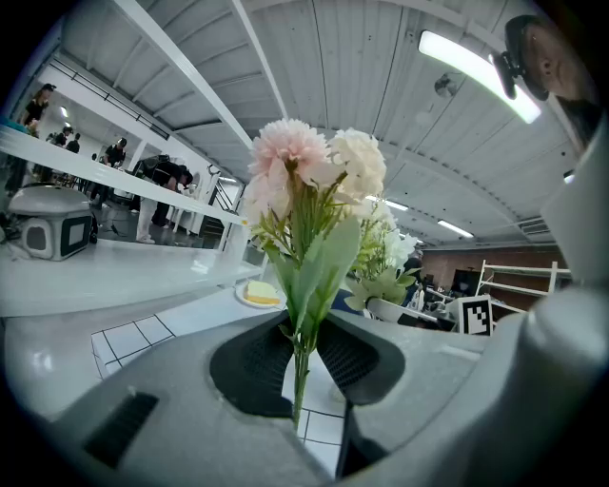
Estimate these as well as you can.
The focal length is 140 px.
### For this image, determine the depth of the spot at pixel 342,293. Give it in mm.
Roughly 820 mm.

### Range to the spot at pixel 354,303? Give it in mm.
Roughly 229 mm.

### Estimate the camera's range to the spot at pixel 397,137. Give it in mm.
Roughly 1663 mm.

### Tell me the distance between the spot at pixel 214,254 and the spot at pixel 388,295. Give it in mm.
Roughly 1538 mm.

### How far do you reckon the spot at pixel 182,329 is from the spot at pixel 233,118? Give it in mm.
Roughly 815 mm.

### I'm trying to figure out if the spot at pixel 233,118 or the spot at pixel 182,329 is closer to the camera. Which?
The spot at pixel 182,329.

### Can you measure the spot at pixel 354,303 to the spot at pixel 397,137? Give it in mm.
Roughly 2551 mm.

